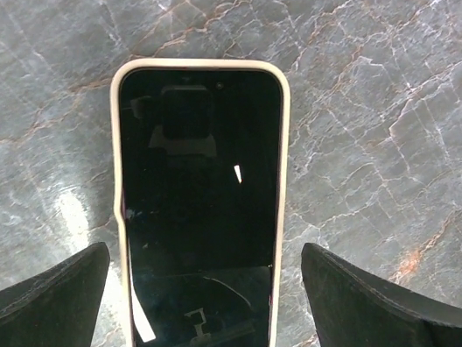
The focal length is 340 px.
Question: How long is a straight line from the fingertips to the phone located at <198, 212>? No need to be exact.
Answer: about 0.02 metres

